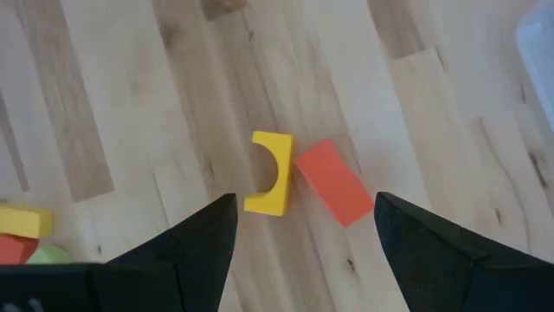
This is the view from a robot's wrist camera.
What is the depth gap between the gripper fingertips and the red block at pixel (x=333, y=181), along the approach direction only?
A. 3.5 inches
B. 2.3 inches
A
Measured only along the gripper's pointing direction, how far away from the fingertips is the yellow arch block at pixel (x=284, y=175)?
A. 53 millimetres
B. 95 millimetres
B
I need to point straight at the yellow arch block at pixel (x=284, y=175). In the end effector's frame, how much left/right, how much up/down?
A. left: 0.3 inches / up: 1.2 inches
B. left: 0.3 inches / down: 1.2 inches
B
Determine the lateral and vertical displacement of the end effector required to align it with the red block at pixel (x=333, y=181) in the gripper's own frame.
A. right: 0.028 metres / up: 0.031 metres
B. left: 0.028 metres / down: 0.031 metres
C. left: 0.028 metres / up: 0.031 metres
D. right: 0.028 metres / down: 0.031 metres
D
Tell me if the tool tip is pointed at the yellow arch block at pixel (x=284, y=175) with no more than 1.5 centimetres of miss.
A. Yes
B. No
B
